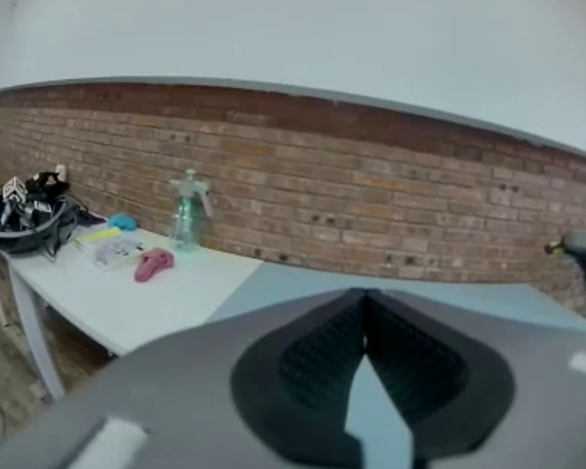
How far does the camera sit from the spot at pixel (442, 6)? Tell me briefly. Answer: From the viewpoint of this photo, the spot at pixel (442, 6) is 0.481 m away.
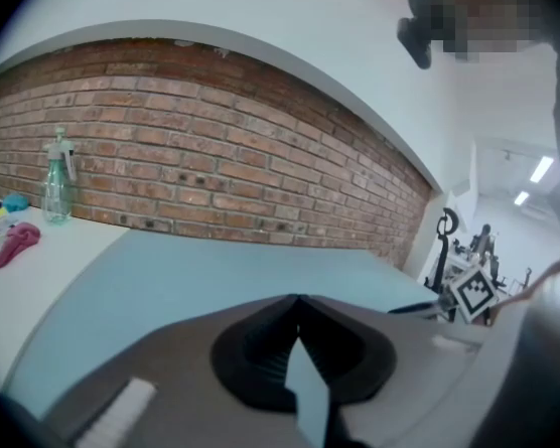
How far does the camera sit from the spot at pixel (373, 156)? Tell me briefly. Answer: From the viewpoint of this photo, the spot at pixel (373, 156) is 0.696 m away.
